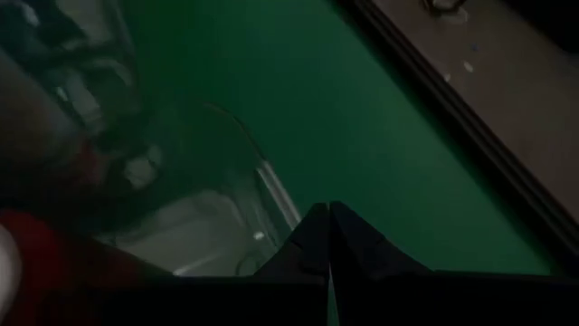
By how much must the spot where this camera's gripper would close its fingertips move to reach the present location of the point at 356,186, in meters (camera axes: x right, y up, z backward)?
(0.051, -0.002, -0.163)

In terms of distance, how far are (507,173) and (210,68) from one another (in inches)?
12.76

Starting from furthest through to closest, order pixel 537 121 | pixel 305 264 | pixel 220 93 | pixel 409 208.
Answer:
1. pixel 537 121
2. pixel 220 93
3. pixel 409 208
4. pixel 305 264

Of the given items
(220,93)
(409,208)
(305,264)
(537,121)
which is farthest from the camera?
(537,121)

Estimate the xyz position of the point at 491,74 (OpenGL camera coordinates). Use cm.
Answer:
(113.8, 50.9, -164.7)

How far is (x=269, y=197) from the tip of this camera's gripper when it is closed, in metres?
0.150

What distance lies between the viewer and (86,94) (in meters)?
0.275

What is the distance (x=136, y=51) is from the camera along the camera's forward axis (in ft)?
1.022

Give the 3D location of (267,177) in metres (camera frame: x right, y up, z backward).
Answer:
(-0.021, -0.012, -0.265)

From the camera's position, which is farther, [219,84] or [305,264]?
[219,84]

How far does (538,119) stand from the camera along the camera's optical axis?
5.035 ft

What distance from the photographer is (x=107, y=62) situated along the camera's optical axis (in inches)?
11.71

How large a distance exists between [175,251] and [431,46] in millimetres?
1885

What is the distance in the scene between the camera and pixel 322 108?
308 millimetres

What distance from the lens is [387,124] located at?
30.9 centimetres

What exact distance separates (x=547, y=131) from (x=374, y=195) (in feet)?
5.798

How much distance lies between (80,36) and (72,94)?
0.261 ft

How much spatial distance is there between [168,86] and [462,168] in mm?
310

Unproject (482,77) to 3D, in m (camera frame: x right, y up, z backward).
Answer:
(1.075, 0.488, -1.630)

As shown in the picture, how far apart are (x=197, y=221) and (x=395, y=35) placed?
1.044 ft

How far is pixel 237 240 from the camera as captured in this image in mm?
231

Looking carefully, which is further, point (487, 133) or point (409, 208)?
point (487, 133)

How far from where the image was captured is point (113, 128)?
263 millimetres

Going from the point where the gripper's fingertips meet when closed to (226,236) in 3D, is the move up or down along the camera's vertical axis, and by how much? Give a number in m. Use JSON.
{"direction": "down", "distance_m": 0.038}

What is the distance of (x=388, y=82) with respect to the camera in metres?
0.336

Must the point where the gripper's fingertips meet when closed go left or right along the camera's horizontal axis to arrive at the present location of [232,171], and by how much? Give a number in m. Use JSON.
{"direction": "left", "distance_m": 0.063}

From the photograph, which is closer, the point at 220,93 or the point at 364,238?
the point at 364,238
